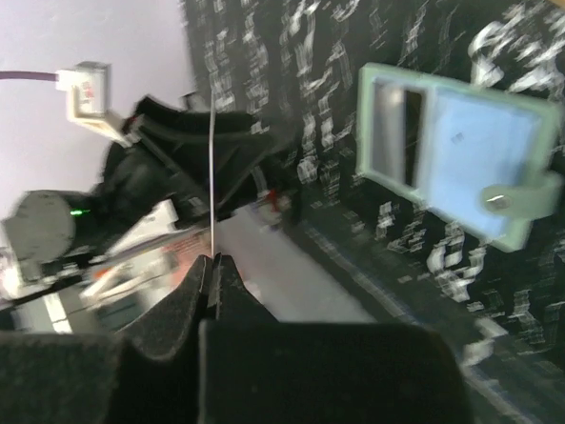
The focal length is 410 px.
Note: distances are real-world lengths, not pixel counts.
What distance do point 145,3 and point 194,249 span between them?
571mm

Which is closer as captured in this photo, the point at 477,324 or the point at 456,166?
the point at 456,166

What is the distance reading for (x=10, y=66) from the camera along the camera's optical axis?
63.3cm

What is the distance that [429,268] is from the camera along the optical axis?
39.4 centimetres

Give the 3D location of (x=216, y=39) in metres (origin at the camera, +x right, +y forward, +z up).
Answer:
(-0.100, 0.616, 0.261)

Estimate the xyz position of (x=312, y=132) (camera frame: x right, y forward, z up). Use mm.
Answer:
(33, 480, 91)

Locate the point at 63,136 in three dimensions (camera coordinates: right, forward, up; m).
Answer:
(-0.412, 0.734, 0.142)

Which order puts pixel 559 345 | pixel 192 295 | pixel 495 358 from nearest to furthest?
pixel 192 295
pixel 559 345
pixel 495 358

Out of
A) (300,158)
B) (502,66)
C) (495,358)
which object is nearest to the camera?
(502,66)

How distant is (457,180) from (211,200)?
0.19 meters

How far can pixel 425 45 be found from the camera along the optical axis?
1.023 feet

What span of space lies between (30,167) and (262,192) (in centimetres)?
45.7

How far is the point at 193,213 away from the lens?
56.0 cm

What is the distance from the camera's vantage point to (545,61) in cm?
24.9

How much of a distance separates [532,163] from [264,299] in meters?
0.65

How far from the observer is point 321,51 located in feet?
1.36

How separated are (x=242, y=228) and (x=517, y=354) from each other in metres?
0.55

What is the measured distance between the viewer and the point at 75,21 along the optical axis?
65.4cm

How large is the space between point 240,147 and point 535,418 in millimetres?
322

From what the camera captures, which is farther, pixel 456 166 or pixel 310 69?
pixel 310 69

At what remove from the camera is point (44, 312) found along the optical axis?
1.01m

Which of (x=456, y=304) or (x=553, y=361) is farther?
(x=456, y=304)

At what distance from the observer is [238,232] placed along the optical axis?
854 mm
